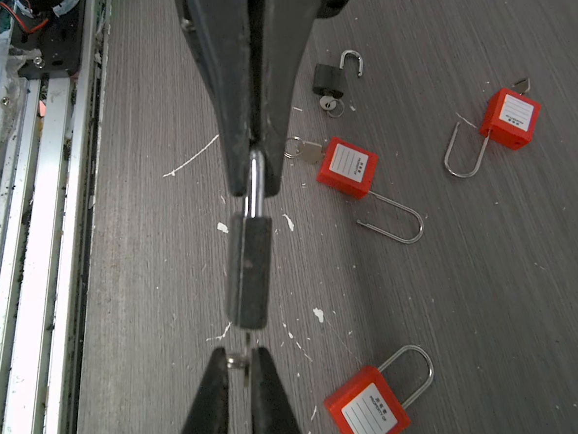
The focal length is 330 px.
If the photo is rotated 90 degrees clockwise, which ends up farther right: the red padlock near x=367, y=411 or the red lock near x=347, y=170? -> The red lock.
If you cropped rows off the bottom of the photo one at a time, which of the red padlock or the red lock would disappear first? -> The red padlock.
